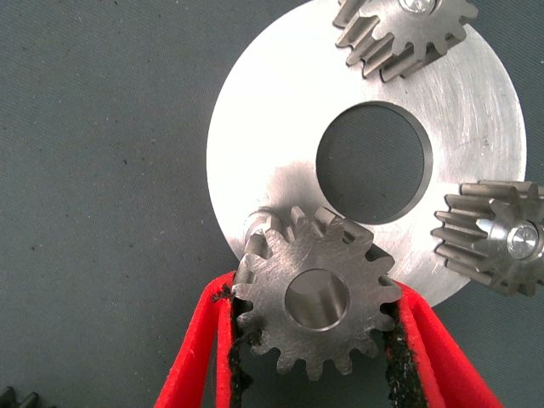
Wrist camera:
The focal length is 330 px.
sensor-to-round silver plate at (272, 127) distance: 5.3 inches
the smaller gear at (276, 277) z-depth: 3.0 inches
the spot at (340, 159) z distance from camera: 5.6 inches
